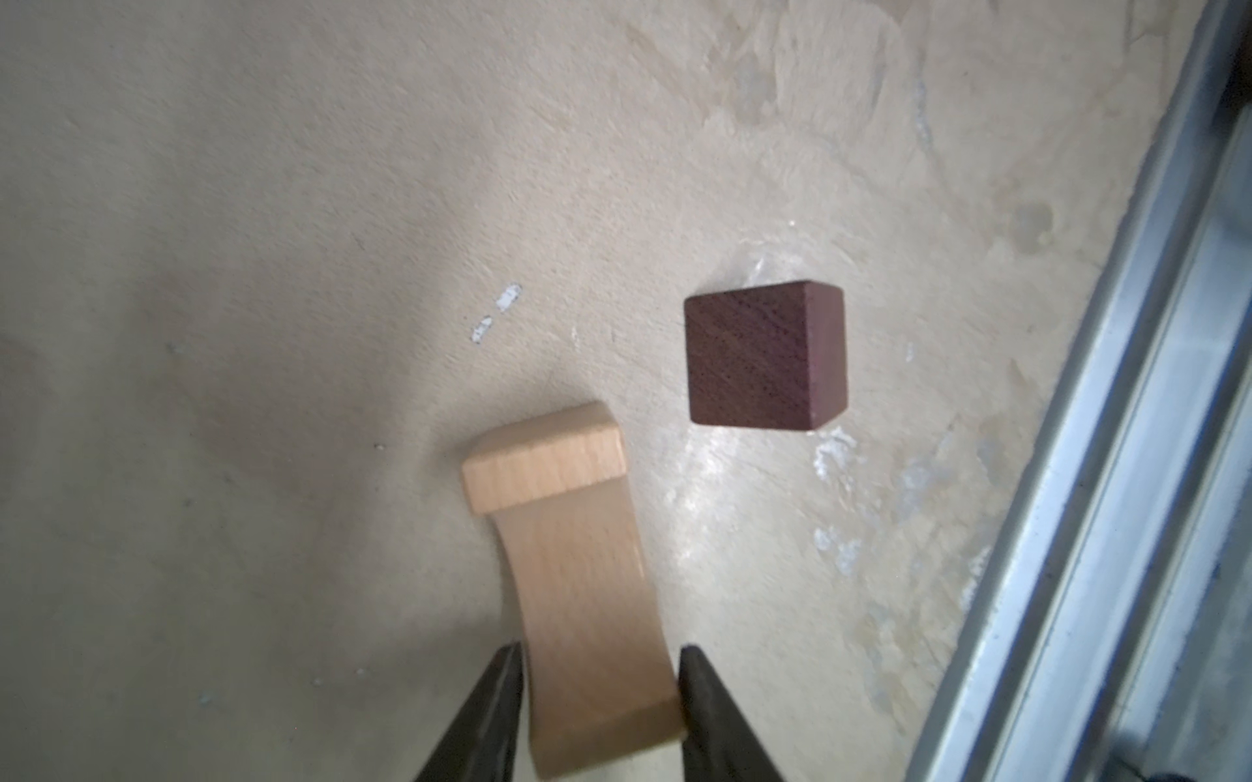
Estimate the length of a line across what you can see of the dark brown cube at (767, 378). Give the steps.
True size ≈ 2.9 cm
Endpoints: (763, 286), (770, 428)
Size in the image = √((770 − 763)² + (428 − 286)²) = 142 px
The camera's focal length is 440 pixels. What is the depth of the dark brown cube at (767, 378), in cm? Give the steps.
Distance = focal length × true size / size in the image = 440 × 2.9 / 142 = 9.0 cm
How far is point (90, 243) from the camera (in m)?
0.098
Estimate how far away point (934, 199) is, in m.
0.111
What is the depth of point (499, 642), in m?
0.109
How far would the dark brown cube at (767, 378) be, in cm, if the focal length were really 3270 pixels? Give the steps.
Distance = focal length × true size / size in the image = 3270 × 2.9 / 142 = 66.8 cm
